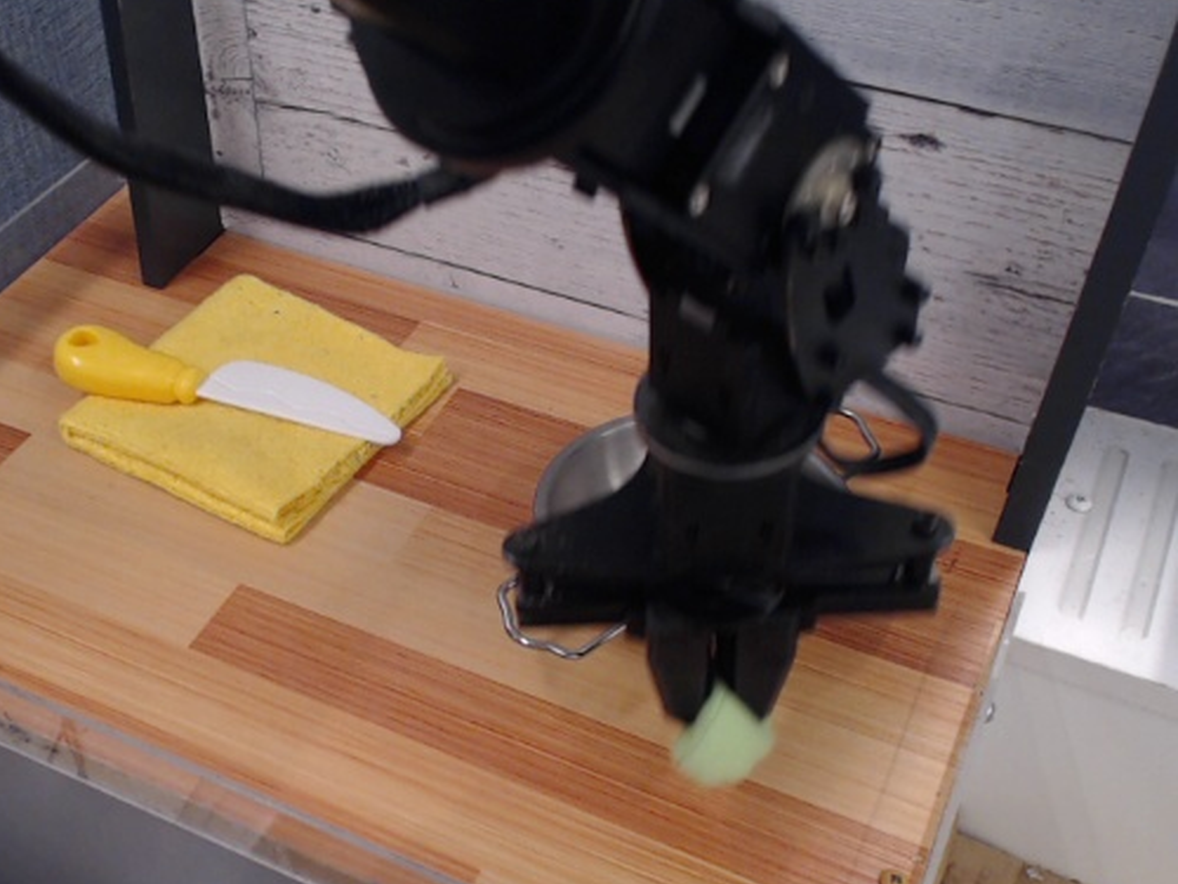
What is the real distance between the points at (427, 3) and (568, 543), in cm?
19.2
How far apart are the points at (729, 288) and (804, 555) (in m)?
0.081
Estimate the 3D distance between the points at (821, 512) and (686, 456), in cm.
6.0
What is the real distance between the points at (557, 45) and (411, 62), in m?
0.023
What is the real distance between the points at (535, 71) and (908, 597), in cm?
21.1
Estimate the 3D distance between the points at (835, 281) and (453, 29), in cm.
13.1
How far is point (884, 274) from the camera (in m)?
0.270
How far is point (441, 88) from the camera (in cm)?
18.6
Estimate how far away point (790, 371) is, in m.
0.283
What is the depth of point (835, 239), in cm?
25.0
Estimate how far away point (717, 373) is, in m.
0.282
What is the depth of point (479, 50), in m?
0.174
